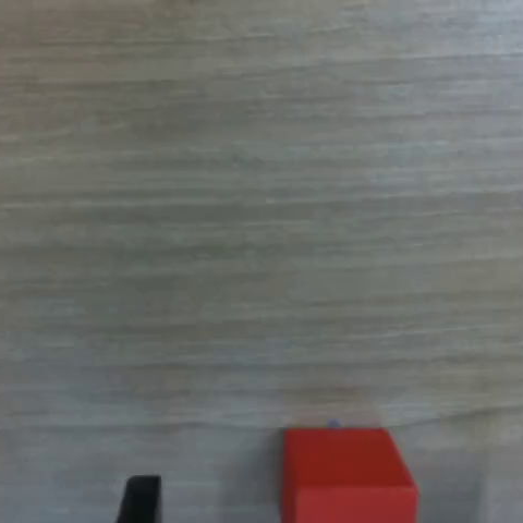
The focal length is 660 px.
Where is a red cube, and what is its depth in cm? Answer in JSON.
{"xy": [345, 474], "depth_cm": 14.7}
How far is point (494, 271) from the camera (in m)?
0.156
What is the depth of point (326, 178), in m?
0.150
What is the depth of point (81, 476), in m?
0.169
